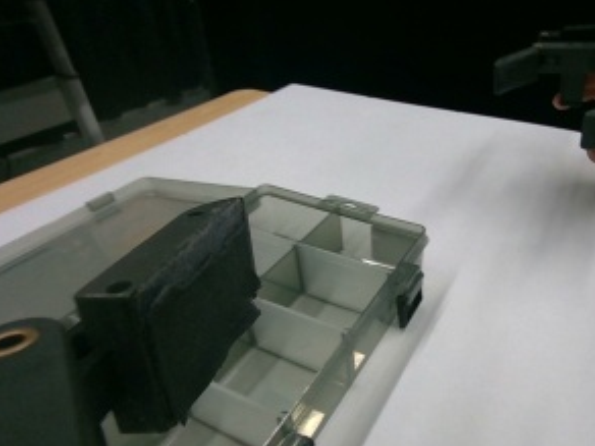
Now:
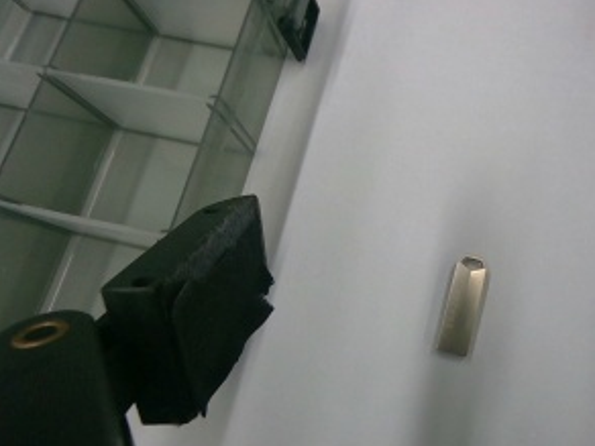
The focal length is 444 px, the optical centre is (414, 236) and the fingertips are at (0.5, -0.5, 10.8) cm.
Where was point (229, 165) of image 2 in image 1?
[333, 388]
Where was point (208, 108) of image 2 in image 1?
[341, 337]
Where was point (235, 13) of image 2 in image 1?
[368, 288]
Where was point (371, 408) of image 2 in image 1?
out of view
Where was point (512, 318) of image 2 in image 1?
out of view
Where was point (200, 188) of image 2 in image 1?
[315, 395]
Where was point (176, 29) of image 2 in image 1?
[319, 291]
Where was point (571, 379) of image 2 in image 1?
out of view
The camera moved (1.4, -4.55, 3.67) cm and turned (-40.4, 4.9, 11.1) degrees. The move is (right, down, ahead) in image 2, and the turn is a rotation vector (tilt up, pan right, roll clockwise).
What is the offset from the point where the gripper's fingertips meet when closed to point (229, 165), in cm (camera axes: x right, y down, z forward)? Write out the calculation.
Match in image 1: (333, 388)
Lens distortion: small
With the camera's turn undone = (333, 388) rotated by (40.4, -4.9, -11.1) degrees = (291, 81)
Shift in y = 81 − 165 = -84 px
Pixels from centre = 81 − 236 = -155 px
Depth = (focal length × move down − pixels from centre × move ahead) ÷ shift = (444 × (-4.55) − (-155) × 3.67) ÷ (-84) = (-2020.2 − (-568.85)) ÷ (-84) = -1451.35 ÷ (-84) = 17.3 cm
Right of the camera = (x − centre x) × depth ÷ focal length = (229 − 414) × 17.3 ÷ 444 = -7.2 cm
Down from the camera = (y − centre y) × depth ÷ focal length = (165 − 236) × 17.3 ÷ 444 = -2.8 cm
From the fingertips = (right, down, depth) − fingertips = (-7.2, -2.8, 17.3) − (0.5, -0.5, 10.8) = (-7.7, -2.3, 6.5) cm
Would closing now pinch that exact spot? no
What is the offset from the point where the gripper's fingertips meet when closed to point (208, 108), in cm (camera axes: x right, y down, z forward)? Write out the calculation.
Match in image 1: (341, 337)
Lens distortion: small
With the camera's turn undone = (341, 337) rotated by (40.4, -4.9, -11.1) degrees = (281, 24)
Shift in y = 24 − 108 = -84 px
Pixels from centre = 24 − 236 = -212 px
Depth = (focal length × move down − pixels from centre × move ahead) ÷ shift = (444 × (-4.55) − (-212) × 3.67) ÷ (-84) = (-2020.2 − (-778.04)) ÷ (-84) = -1242.16 ÷ (-84) = 14.8 cm
Right of the camera = (x − centre x) × depth ÷ focal length = (208 − 414) × 14.8 ÷ 444 = -6.9 cm
Down from the camera = (y − centre y) × depth ÷ focal length = (108 − 236) × 14.8 ÷ 444 = -4.3 cm
From the fingertips = (right, down, depth) − fingertips = (-6.9, -4.3, 14.8) − (0.5, -0.5, 10.8) = (-7.4, -3.8, 4.0) cm
Would closing now pinch that exact spot? no
